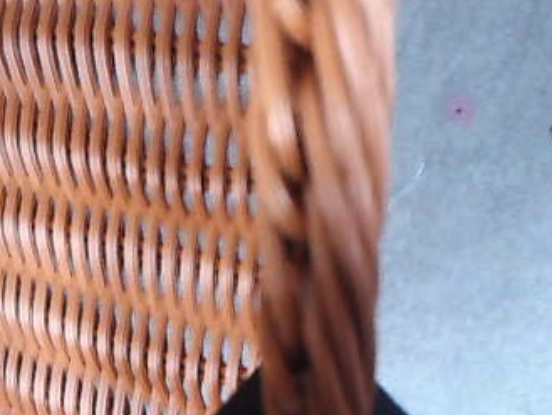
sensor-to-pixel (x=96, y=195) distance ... 7 in
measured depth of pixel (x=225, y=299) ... 7 in
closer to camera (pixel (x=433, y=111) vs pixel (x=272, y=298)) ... pixel (x=272, y=298)
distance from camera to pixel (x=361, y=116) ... 3 in
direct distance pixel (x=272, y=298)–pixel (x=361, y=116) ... 1 in
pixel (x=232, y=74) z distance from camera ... 7 in
